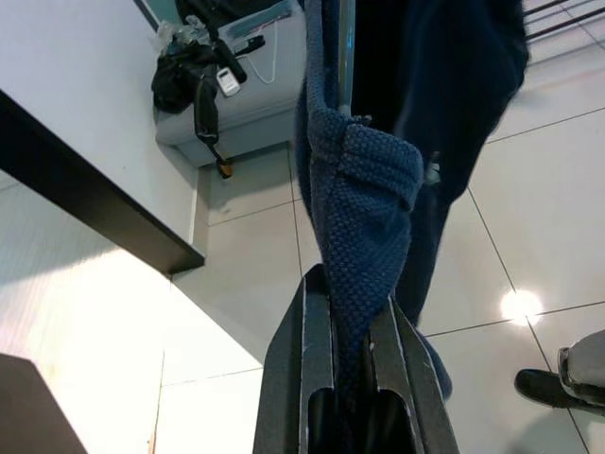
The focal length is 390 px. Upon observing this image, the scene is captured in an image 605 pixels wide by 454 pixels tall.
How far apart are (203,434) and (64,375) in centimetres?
50.5

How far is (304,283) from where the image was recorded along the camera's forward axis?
0.084m

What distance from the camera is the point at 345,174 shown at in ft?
0.268

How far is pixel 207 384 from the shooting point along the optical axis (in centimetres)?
104.9

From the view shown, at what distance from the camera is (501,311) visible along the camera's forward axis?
3.086ft

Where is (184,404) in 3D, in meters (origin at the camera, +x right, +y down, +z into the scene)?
(-0.328, 0.488, 1.037)

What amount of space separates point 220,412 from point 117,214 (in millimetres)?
588

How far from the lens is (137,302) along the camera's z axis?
4.017ft

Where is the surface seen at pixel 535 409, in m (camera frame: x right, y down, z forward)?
(0.493, 0.394, 0.812)

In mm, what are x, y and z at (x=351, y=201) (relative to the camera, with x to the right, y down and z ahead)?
(10, -5, 81)

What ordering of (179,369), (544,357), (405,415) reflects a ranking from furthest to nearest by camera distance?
(179,369) → (544,357) → (405,415)

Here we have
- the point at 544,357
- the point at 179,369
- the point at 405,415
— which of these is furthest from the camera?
the point at 179,369

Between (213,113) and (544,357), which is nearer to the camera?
(544,357)

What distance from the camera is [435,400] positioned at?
0.216 feet

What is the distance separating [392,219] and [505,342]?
975mm

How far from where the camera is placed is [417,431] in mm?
61

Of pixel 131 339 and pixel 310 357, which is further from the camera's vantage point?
pixel 131 339

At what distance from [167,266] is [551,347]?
1063 mm

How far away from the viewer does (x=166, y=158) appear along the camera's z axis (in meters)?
1.201

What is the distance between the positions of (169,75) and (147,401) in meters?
0.930

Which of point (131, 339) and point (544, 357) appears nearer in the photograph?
point (544, 357)

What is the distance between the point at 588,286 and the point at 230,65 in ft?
3.789

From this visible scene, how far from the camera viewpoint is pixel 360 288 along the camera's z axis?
3.02 inches
